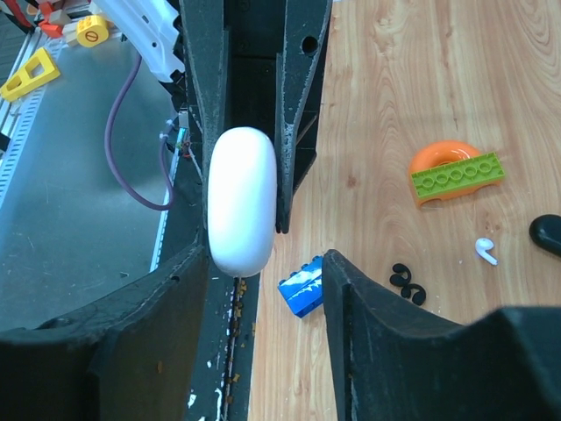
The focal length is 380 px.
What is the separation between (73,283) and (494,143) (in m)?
0.611

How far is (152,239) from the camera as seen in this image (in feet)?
1.784

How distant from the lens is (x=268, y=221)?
126 mm

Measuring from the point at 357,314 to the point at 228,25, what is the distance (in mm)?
138

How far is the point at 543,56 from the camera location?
491 mm

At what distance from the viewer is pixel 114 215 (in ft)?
1.908

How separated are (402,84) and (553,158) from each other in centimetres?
21.0

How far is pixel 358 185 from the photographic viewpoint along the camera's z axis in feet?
1.612

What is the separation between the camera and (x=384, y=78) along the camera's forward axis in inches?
21.50

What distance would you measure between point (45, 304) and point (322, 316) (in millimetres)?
415

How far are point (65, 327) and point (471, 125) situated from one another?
516mm

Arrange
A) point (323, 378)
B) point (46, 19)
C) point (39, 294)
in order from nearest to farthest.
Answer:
point (323, 378) → point (39, 294) → point (46, 19)

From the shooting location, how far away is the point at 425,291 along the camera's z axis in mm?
420

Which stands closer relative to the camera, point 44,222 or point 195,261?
point 195,261

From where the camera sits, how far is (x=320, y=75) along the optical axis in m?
0.185

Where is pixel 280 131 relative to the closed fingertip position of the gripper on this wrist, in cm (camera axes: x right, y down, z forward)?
(0.7, -5.0, 0.8)

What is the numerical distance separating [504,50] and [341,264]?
538 millimetres

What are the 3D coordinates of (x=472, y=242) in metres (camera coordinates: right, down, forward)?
(0.219, 0.036, 0.426)

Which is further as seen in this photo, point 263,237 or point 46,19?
point 46,19

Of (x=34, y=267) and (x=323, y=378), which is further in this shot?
(x=34, y=267)

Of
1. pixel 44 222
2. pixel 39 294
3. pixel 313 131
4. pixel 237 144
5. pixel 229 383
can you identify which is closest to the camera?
pixel 237 144

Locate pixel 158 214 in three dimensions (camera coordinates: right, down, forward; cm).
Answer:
(-18.2, 0.6, 55.8)

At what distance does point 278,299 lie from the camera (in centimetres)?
46.2

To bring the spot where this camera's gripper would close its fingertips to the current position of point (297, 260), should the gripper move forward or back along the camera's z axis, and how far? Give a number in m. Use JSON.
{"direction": "forward", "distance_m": 0.325}

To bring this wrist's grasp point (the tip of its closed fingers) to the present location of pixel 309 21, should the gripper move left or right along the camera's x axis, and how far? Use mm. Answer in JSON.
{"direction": "right", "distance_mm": 19}

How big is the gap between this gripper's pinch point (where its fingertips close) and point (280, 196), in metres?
0.024

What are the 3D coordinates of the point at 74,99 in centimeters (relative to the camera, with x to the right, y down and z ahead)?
(-40.2, -21.6, 72.5)
